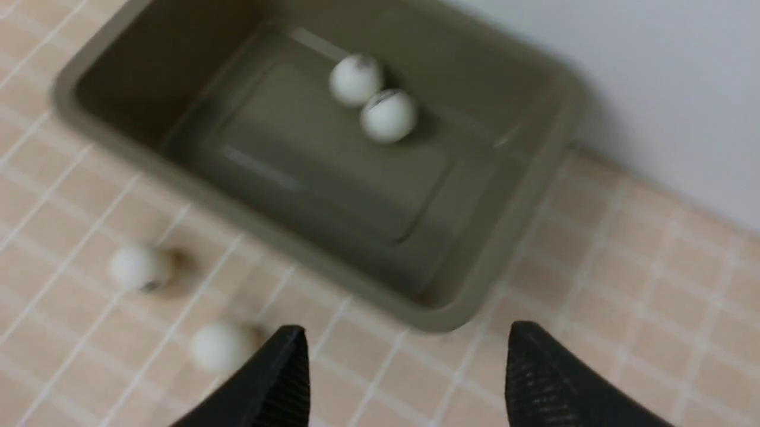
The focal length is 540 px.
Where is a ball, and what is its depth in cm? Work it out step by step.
Location: (357, 72)
Edge pixels: (334, 98), (376, 61)
Size in pixels = sqrt((376 - 334)^2 + (98 - 61)^2) = 56 px
True size ≈ 4.5 cm
Distance = focal length * true size / size in pixels = 540 * 4.5 / 56 = 43.4 cm
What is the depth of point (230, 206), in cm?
31.8
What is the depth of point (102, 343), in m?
0.380
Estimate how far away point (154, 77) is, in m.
0.397
